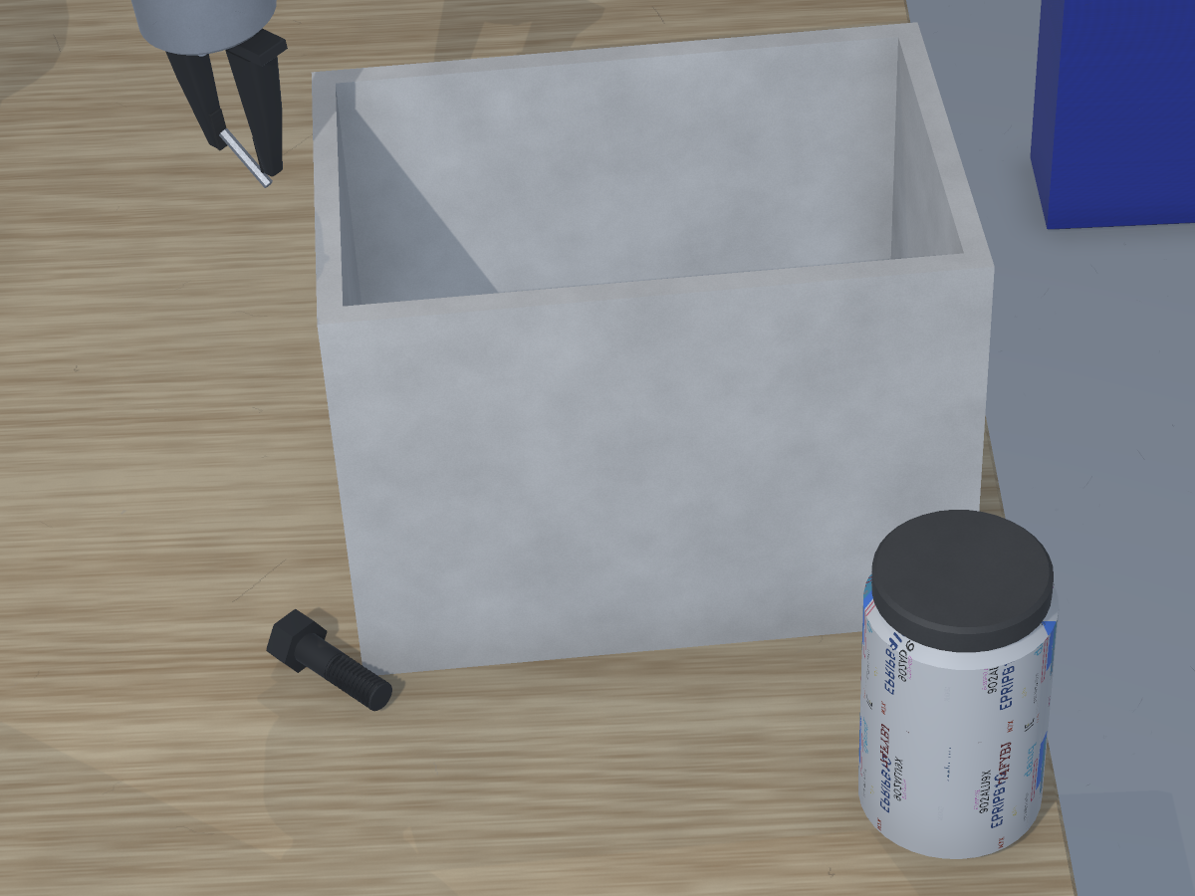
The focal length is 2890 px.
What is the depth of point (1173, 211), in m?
2.994
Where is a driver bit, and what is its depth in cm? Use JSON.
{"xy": [245, 157], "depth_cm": 135.3}
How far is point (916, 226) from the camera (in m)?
1.415
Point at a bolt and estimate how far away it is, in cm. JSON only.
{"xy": [325, 660], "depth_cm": 139.5}
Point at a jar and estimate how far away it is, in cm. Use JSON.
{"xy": [956, 683], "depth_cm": 122.8}
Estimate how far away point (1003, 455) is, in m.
2.747
